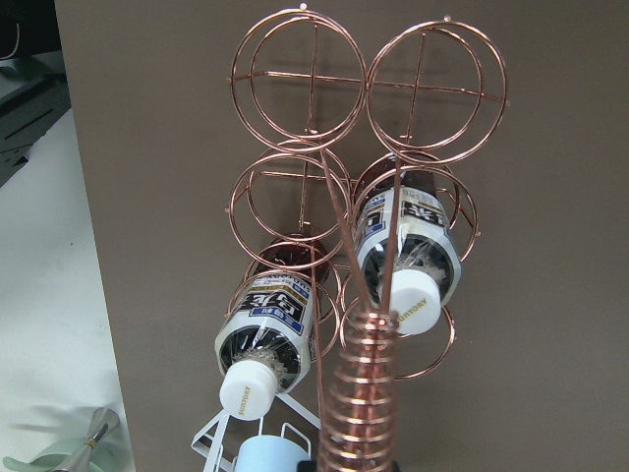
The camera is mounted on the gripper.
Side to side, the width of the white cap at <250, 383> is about 3 cm.
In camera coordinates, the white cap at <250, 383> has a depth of 27 cm.
